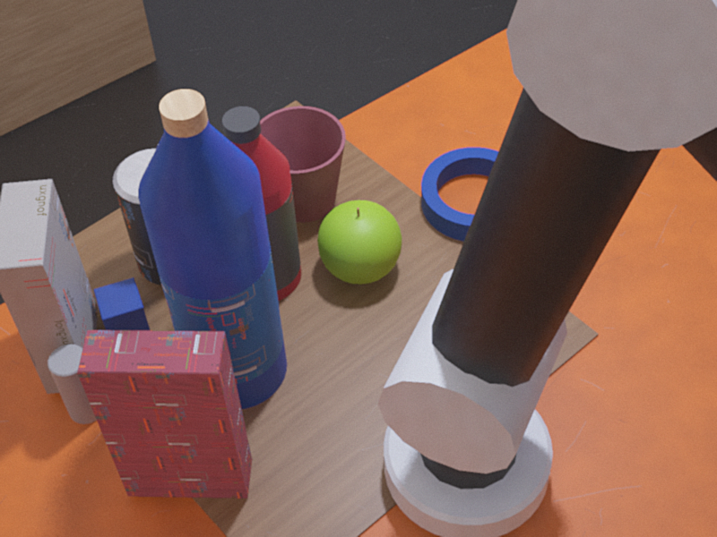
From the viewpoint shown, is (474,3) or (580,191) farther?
(474,3)

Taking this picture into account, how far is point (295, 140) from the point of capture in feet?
3.584

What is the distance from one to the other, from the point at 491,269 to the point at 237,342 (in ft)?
0.961

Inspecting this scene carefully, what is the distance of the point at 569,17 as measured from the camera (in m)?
0.471

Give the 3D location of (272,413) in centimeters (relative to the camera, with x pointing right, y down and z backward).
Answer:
(-7.3, 12.4, -95.0)

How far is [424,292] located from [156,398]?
0.322 meters

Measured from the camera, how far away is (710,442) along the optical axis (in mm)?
921

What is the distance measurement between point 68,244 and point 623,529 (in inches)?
19.94

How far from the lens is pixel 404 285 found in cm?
103.3

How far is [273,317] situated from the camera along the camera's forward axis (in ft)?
2.951

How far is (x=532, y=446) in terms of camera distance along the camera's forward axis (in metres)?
0.882

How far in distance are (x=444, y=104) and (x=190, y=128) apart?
0.502m

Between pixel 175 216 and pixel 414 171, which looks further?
pixel 414 171

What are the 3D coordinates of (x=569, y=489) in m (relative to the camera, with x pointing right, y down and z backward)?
(0.170, 0.178, -0.899)

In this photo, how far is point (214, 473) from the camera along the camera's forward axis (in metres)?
0.869

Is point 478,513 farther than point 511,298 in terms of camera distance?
Yes

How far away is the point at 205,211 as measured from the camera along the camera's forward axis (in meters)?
0.769
